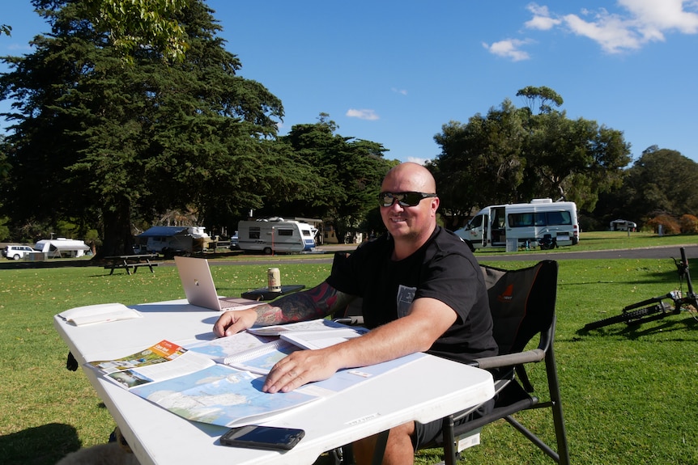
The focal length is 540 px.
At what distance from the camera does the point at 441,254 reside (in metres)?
2.30

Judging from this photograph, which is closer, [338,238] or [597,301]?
[597,301]

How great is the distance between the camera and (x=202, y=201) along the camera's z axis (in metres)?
30.9

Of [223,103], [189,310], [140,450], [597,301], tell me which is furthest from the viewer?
[223,103]

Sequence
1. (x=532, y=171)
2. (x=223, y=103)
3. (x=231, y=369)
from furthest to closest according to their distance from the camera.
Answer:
1. (x=532, y=171)
2. (x=223, y=103)
3. (x=231, y=369)

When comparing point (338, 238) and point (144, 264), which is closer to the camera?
point (144, 264)

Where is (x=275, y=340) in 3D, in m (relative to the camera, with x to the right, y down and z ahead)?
(-0.28, 0.42, 2.08)

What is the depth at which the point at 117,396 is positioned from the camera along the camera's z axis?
147 centimetres

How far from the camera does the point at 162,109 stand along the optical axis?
89.6ft

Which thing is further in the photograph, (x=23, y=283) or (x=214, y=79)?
(x=214, y=79)

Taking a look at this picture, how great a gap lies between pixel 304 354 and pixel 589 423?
271 cm

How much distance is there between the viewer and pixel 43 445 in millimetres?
3510

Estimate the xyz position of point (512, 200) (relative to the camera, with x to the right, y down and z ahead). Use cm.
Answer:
(1193, -237, 3956)

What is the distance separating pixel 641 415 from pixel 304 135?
4558 centimetres

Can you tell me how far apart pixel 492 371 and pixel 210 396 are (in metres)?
1.43

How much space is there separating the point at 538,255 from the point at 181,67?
21976 mm

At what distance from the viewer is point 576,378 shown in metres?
4.46

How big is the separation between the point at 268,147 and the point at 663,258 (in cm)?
2162

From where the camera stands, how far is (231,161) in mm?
27500

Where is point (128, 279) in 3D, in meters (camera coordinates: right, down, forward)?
(-6.56, 1.40, 16.08)

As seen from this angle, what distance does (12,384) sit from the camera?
189 inches

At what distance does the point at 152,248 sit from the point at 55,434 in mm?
39235

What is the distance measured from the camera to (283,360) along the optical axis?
5.24 feet
